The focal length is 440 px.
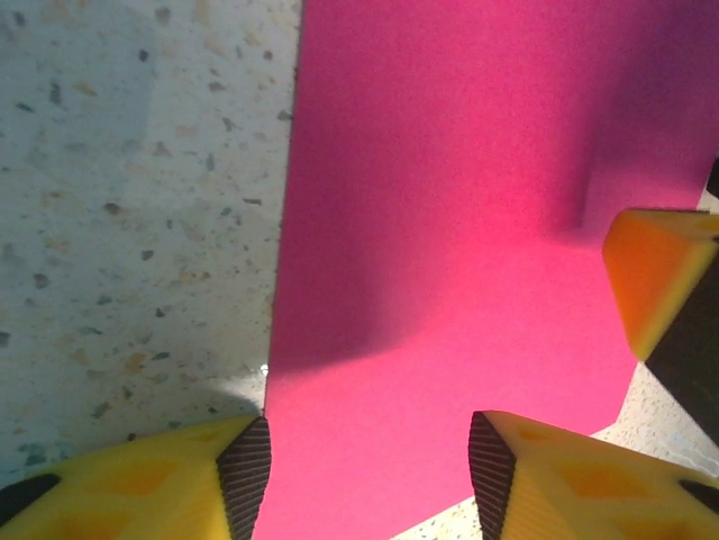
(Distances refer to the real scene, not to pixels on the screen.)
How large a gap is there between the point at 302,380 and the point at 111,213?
0.166 feet

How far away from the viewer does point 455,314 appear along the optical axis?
11.8cm

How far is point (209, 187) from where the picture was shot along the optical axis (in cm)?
7.0

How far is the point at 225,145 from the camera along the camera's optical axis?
0.227ft

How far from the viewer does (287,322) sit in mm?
87

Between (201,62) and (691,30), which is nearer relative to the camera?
(201,62)

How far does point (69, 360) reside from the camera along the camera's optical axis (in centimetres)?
6.7

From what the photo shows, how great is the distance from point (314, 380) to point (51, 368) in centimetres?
4.9

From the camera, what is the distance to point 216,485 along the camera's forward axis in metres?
0.07

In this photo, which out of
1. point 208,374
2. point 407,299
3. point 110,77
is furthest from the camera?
point 407,299

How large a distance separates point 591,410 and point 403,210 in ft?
0.51

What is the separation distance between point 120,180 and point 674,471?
0.09m

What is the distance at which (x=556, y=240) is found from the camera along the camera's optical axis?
0.13 m

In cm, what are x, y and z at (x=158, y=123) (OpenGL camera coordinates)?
(-2.9, 2.1, -6.3)

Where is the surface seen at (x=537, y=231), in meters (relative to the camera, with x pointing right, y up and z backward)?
(0.051, 0.011, -0.126)

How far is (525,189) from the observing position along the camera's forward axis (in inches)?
4.58

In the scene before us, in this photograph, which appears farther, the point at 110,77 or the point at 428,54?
the point at 428,54
